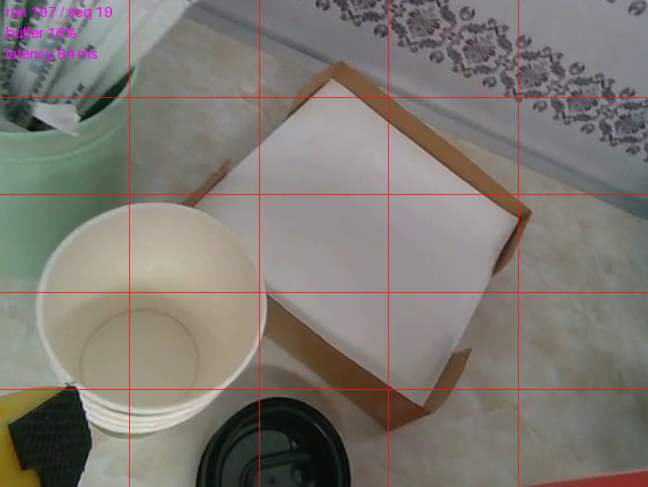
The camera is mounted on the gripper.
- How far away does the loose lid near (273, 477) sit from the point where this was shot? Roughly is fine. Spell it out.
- Three hundred fifty-six millimetres.
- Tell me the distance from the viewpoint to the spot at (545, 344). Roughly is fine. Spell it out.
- Four hundred eighty-nine millimetres.
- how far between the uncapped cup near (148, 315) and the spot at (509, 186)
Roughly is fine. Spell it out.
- Three hundred seventy-one millimetres.
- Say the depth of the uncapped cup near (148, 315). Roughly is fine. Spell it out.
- Three hundred thirty-eight millimetres.
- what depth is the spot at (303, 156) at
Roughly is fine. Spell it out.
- Four hundred forty-four millimetres.
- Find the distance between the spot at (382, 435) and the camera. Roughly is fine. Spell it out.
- Four hundred nine millimetres.
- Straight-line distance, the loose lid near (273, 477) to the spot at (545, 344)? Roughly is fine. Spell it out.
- Two hundred sixty-two millimetres.
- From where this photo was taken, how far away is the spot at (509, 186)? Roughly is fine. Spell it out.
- Five hundred fifty-nine millimetres.
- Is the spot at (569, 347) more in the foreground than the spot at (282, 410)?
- No.
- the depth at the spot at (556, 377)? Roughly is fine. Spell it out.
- Four hundred seventy-seven millimetres.
